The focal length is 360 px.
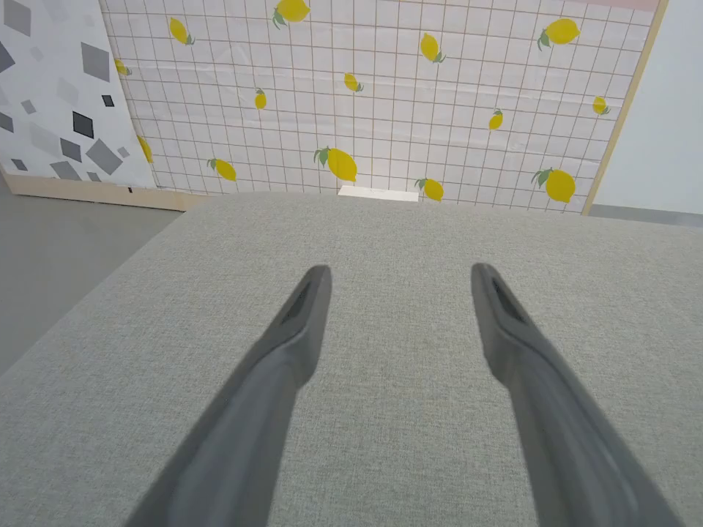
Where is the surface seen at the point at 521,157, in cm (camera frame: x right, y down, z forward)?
(44.0, -27.9, 87.6)

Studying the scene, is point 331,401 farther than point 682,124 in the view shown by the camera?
No

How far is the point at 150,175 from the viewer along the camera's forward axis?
1.129 metres

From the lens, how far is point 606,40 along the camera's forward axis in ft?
2.274

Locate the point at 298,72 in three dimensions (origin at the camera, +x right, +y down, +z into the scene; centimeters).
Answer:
(-12.9, -46.8, 86.0)

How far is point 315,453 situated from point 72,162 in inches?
53.05

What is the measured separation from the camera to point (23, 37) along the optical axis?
3.056ft

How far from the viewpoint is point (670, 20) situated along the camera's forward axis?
76.7cm

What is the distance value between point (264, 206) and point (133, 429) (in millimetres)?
301

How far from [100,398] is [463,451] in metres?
0.242

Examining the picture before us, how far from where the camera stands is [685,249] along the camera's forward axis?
1.222ft

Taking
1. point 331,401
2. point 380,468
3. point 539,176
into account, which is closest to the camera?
point 380,468

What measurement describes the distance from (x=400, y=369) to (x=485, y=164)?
0.801m

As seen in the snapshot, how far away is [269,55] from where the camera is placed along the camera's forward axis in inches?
33.43

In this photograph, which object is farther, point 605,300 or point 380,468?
point 605,300

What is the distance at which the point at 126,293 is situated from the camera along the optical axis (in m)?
0.346

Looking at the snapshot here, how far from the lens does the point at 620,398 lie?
225 millimetres

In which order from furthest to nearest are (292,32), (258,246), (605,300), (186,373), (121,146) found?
1. (121,146)
2. (292,32)
3. (258,246)
4. (605,300)
5. (186,373)

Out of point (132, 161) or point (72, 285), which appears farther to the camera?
point (132, 161)

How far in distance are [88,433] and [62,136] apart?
122.0cm

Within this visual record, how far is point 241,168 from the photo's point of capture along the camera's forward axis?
3.454 ft

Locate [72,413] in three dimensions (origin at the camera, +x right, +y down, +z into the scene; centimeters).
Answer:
(-18.4, 9.9, 24.7)

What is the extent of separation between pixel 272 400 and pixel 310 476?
6.37 inches
